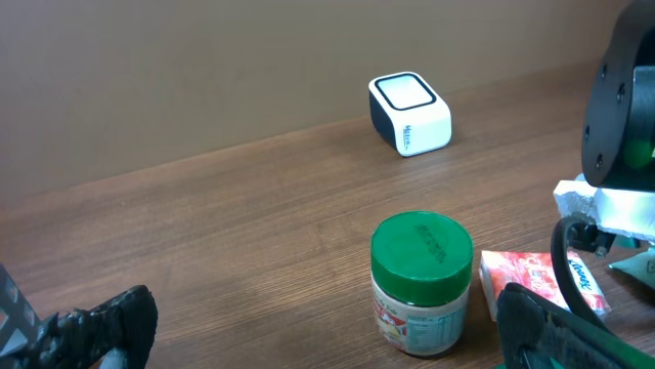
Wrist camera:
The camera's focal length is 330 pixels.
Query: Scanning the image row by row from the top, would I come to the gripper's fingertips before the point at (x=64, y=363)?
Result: Yep
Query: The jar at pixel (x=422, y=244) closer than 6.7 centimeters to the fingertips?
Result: Nope
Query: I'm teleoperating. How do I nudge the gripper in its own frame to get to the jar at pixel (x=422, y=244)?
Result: 6.0 centimeters to the right, 5.6 centimeters down and 10.5 centimeters forward
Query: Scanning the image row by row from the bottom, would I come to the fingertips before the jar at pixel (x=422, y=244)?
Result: Yep
